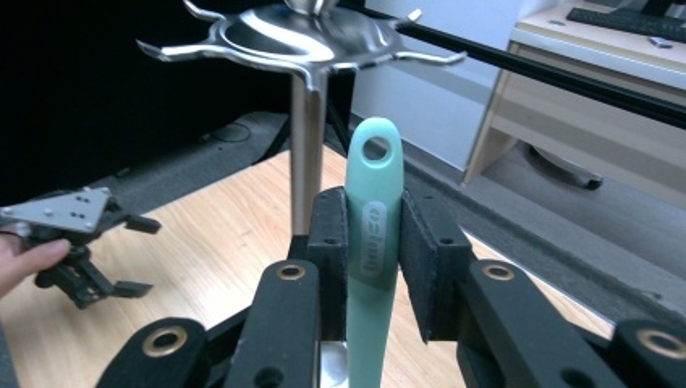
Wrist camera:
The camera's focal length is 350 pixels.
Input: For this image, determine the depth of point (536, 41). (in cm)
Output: 121.6 centimetres
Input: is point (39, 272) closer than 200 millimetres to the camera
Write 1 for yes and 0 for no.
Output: 0
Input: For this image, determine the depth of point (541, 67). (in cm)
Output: 97.4 centimetres
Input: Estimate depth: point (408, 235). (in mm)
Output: 94 millimetres
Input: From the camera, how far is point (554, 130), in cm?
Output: 133.1 centimetres
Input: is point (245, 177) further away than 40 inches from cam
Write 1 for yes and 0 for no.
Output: 0
